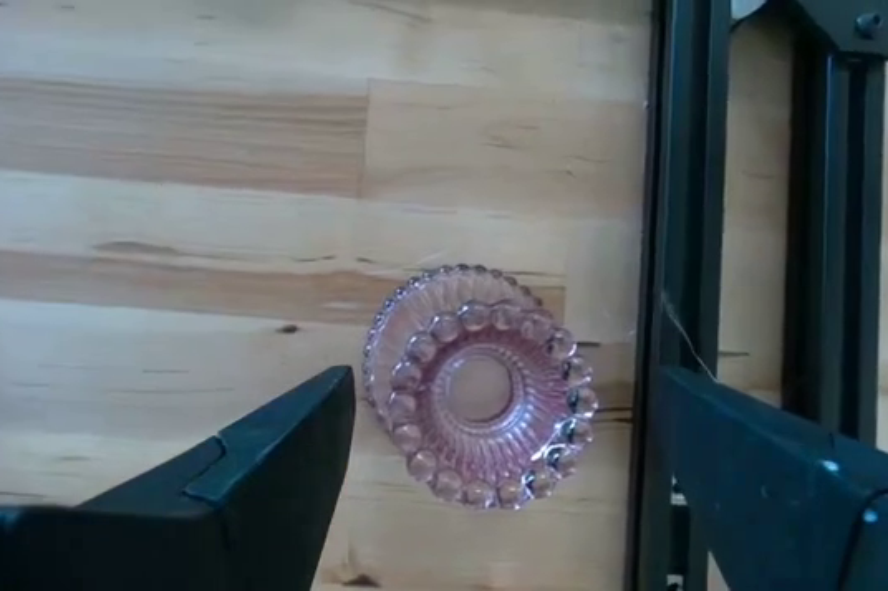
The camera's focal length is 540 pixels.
**Question:** What is the fingertip distance to the black frame rail @ (845,25)? Tell me briefly.
**Answer:** The distance from the fingertips to the black frame rail @ (845,25) is 0.172 metres.

